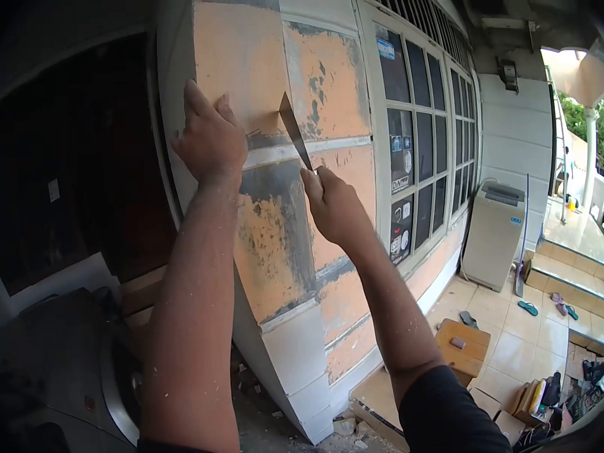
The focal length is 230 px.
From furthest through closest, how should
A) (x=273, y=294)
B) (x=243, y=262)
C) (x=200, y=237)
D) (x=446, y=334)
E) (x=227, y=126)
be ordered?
(x=446, y=334), (x=273, y=294), (x=243, y=262), (x=227, y=126), (x=200, y=237)

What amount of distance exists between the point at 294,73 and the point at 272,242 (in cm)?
35.2

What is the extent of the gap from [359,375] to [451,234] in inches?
44.56

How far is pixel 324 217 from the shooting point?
0.295 metres

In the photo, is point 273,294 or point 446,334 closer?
point 273,294

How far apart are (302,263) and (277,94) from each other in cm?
32.1

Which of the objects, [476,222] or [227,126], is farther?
[476,222]

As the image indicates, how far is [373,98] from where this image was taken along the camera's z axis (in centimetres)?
58.5

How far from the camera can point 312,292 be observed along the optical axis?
50.2 centimetres

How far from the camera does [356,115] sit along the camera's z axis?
55.3 centimetres

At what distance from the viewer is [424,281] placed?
124.7 centimetres

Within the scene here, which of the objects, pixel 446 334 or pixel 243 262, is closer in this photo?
pixel 243 262

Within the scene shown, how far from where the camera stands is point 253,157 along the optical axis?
0.353 metres

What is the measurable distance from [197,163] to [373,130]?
1.733 feet

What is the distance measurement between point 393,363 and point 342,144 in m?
0.498

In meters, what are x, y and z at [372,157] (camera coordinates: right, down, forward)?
(0.206, -0.200, 0.635)

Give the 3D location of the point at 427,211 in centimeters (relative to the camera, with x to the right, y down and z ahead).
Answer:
(62.6, -7.5, 103.7)

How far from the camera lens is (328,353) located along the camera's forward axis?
2.566 feet

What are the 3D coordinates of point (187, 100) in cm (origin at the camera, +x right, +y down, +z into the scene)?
(-16.1, -17.7, 26.3)

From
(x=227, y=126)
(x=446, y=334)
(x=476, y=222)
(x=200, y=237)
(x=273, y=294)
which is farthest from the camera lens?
(x=476, y=222)

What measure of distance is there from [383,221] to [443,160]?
27.45 inches

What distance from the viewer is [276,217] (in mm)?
400

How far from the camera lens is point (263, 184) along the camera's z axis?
369 mm
